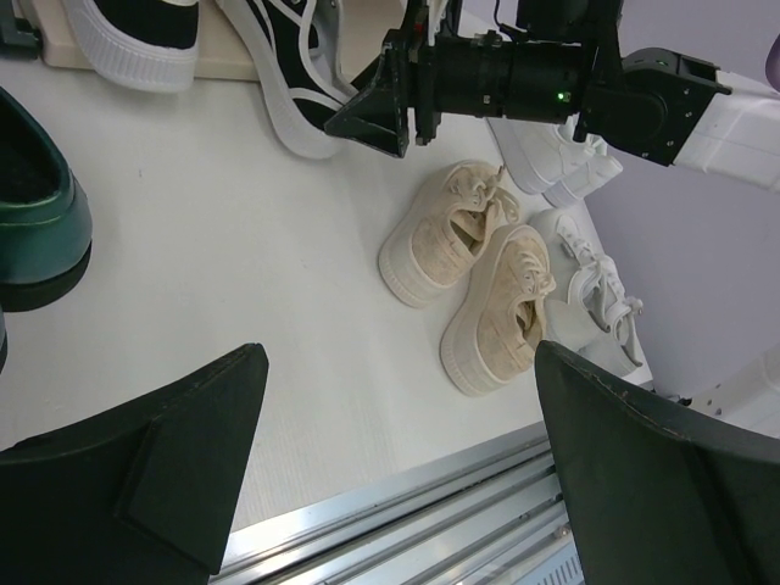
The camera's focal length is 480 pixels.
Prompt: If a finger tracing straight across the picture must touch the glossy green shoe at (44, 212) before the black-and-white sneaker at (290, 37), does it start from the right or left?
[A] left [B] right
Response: [A] left

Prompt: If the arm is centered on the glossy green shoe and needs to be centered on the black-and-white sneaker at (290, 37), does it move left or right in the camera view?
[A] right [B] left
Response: [A] right

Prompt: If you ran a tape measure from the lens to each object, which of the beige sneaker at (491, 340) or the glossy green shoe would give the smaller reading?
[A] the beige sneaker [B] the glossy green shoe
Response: [B] the glossy green shoe

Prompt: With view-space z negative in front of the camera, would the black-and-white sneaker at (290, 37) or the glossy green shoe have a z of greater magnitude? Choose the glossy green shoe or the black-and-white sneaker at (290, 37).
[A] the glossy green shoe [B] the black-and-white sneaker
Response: [B] the black-and-white sneaker

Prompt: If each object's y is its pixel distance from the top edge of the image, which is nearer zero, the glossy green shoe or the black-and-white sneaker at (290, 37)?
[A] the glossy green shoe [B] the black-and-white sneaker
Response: [B] the black-and-white sneaker

